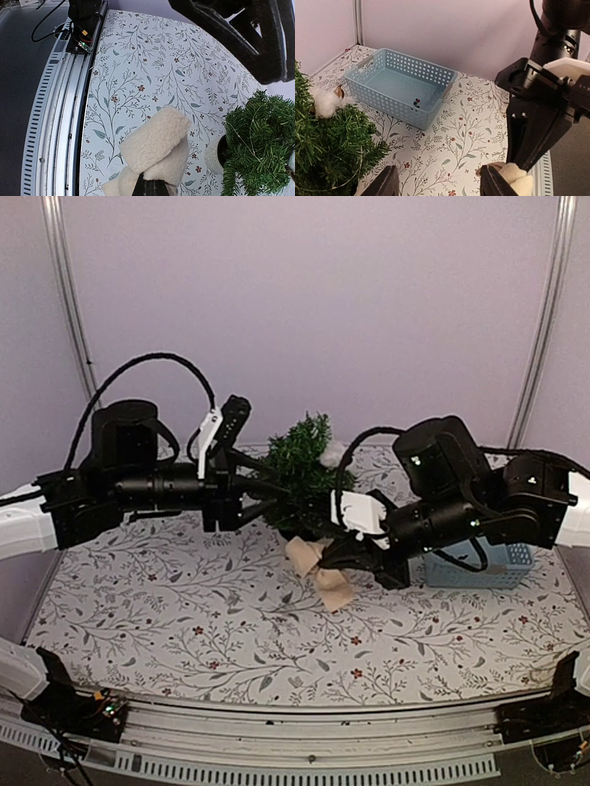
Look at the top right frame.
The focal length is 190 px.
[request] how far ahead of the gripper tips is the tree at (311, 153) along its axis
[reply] 3.9 cm along the approach axis.
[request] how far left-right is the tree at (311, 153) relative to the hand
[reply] Around 12.8 cm left.
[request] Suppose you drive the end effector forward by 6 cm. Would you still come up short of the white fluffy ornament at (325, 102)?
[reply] yes
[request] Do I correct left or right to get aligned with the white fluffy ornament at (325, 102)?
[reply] From what I can see, left.
